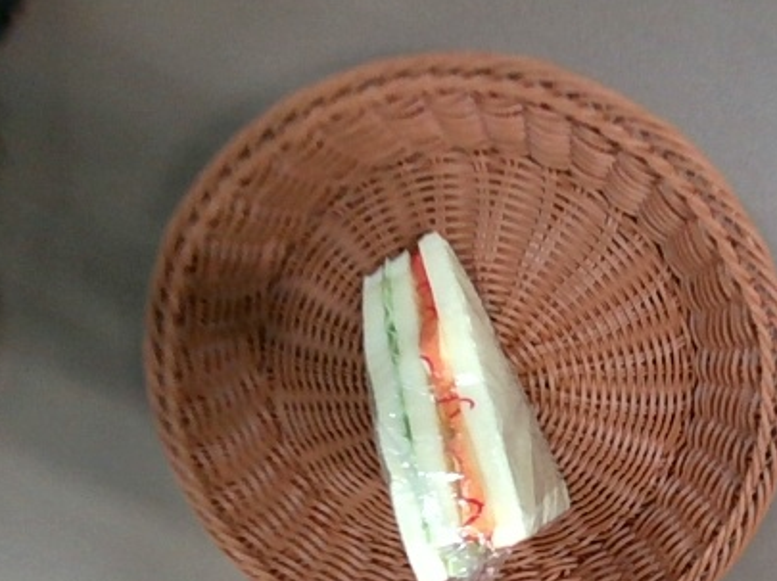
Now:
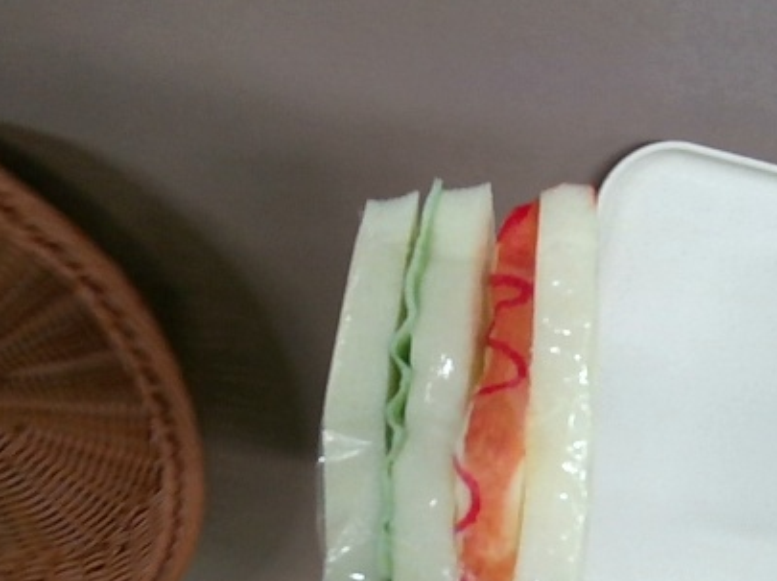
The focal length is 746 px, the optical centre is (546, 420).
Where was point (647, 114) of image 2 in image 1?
out of view
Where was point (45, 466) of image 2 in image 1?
hidden
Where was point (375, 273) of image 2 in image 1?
moved
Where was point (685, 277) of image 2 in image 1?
out of view
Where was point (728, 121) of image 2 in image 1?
out of view
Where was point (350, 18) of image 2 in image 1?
out of view
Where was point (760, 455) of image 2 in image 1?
out of view
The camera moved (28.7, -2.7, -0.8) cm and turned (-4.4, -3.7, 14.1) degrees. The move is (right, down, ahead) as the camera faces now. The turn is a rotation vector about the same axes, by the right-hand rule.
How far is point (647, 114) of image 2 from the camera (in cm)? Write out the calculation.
In image 1: out of view, so can't triangulate
Depth ~ 32.9 cm
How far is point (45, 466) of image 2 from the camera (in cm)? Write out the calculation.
In image 1: hidden, so can't triangulate
Depth ~ 39.3 cm
